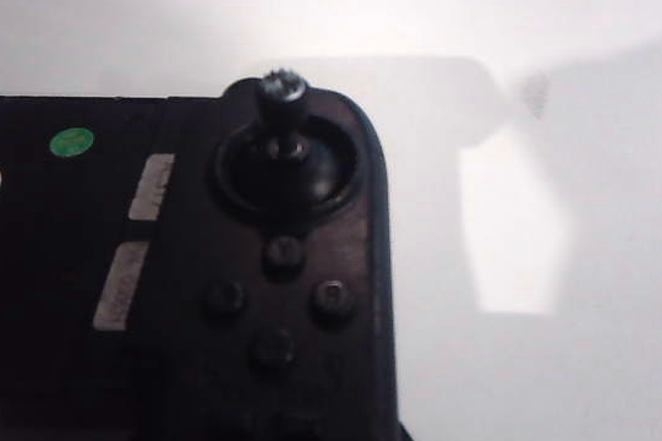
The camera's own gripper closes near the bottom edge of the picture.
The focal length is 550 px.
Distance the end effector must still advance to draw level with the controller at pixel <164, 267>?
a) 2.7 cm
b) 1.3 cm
b
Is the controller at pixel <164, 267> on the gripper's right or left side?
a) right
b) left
b
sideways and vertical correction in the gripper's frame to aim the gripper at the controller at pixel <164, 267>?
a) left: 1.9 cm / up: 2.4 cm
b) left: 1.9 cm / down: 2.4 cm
a
